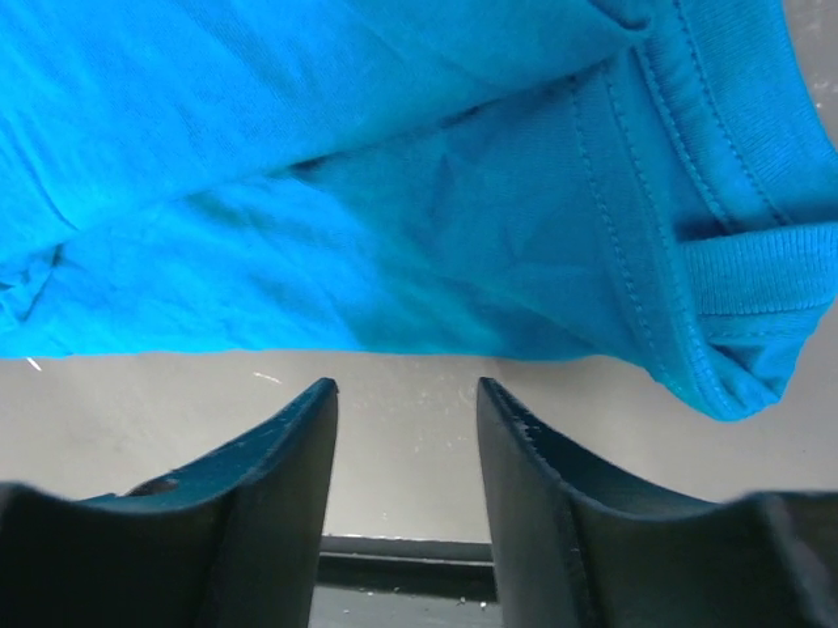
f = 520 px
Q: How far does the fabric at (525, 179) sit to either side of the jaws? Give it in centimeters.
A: 2.4 centimetres right
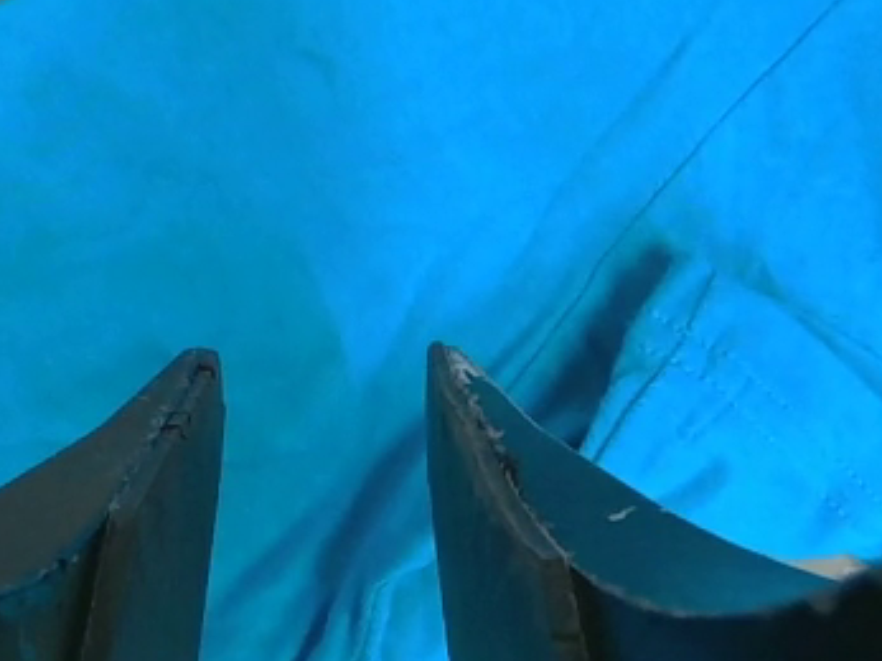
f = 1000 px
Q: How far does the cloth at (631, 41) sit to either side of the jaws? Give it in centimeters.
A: 5.7 centimetres right
